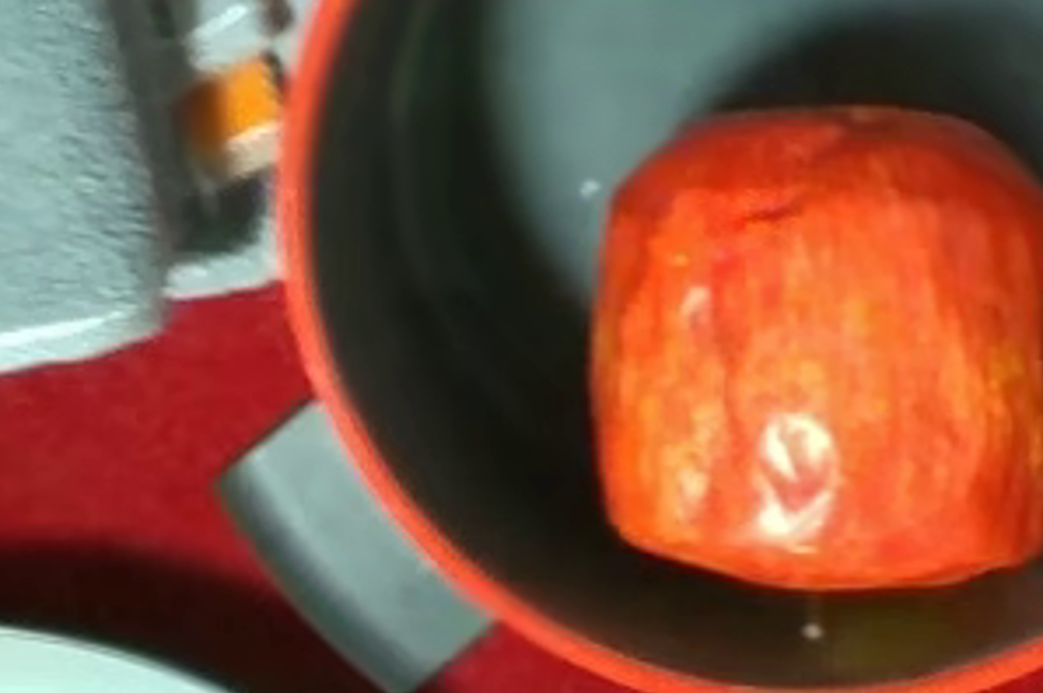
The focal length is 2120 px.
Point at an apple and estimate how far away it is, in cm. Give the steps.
Pixel: (838, 288)
Opposite edges: (833, 110), (833, 589)
Apparent size = 589 - 110 = 479 px
Actual size ~ 6.6 cm
Depth = focal length * actual size / apparent size = 2120 * 6.6 / 479 = 29.2 cm
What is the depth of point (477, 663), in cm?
37.5
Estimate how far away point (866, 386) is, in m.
0.28
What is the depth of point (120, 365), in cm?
36.9
